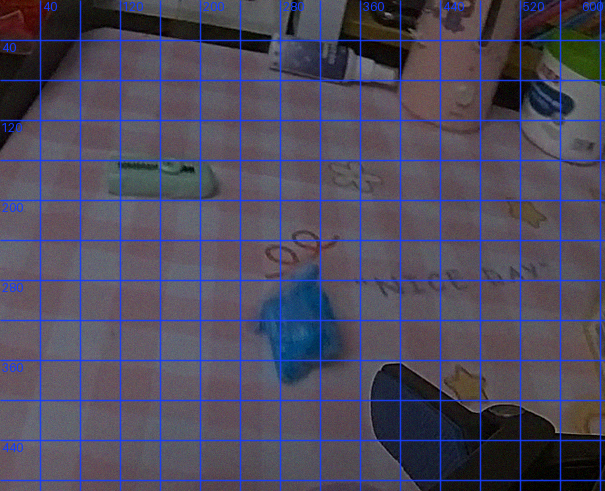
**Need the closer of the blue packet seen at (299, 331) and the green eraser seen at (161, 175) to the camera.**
The blue packet.

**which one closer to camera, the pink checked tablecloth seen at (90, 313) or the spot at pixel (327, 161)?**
The pink checked tablecloth seen at (90, 313).

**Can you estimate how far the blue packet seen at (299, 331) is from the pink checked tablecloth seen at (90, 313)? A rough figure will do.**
11 centimeters.

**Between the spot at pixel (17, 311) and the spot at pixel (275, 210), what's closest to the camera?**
The spot at pixel (17, 311).

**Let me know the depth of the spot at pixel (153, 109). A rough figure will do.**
49 centimeters.

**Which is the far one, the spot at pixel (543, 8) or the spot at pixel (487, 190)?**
The spot at pixel (543, 8).

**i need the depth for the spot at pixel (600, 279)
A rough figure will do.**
46 centimeters.

